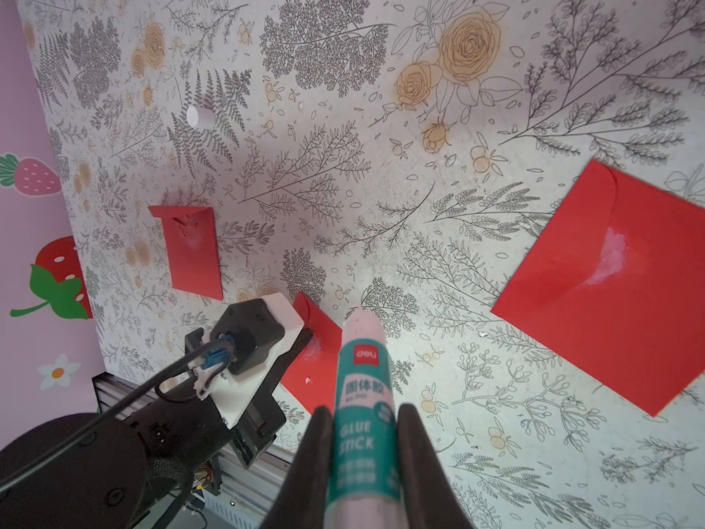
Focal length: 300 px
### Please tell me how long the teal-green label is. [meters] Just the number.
0.04

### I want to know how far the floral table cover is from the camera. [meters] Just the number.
0.23

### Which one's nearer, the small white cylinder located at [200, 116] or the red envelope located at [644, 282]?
red envelope

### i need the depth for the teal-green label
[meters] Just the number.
0.07

